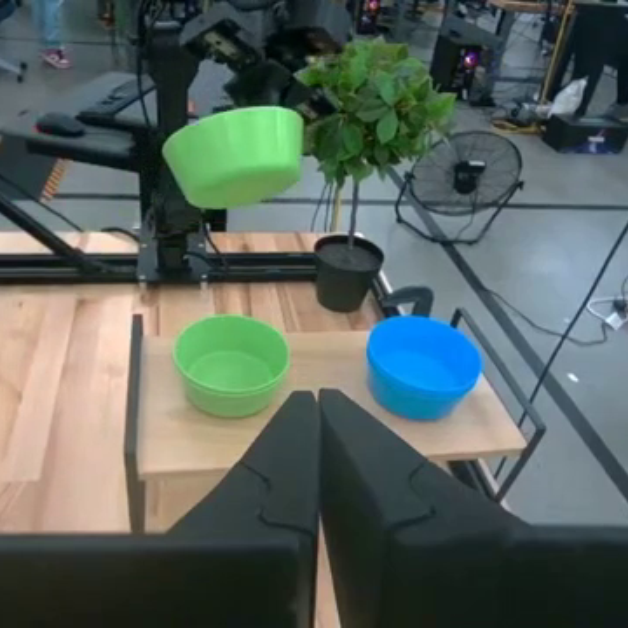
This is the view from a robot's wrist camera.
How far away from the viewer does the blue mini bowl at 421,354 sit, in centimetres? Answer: Its depth is about 63.1 centimetres.
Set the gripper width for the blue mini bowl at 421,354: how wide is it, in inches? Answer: Probably around 4.5 inches.
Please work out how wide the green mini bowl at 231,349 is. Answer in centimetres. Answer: Best guess: 11.4 centimetres.
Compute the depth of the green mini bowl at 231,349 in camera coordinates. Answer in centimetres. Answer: The depth is 63.1 centimetres.
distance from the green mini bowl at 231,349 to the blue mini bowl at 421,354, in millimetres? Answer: 212 millimetres or so.
